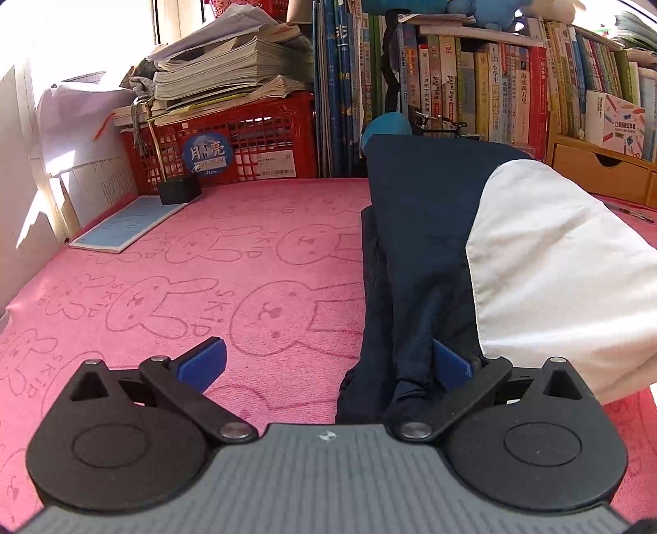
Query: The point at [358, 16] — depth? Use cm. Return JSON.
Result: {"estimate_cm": 31.9}
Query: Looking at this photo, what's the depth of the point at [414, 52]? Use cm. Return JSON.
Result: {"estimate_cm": 35.9}
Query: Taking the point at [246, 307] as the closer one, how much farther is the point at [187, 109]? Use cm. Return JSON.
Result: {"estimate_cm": 10.9}
